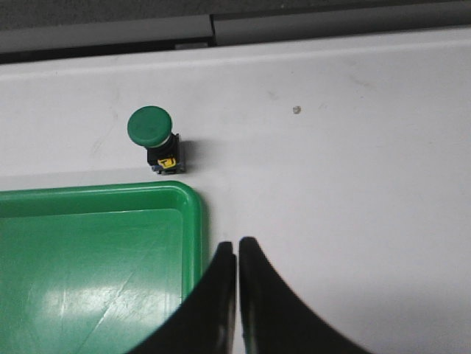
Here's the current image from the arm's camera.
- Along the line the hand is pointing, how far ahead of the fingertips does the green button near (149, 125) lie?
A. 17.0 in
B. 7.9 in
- B
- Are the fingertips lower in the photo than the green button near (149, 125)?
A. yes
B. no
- A
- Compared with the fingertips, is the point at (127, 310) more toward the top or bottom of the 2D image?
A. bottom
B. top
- A
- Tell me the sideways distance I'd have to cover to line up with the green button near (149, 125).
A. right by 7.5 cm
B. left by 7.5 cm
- B
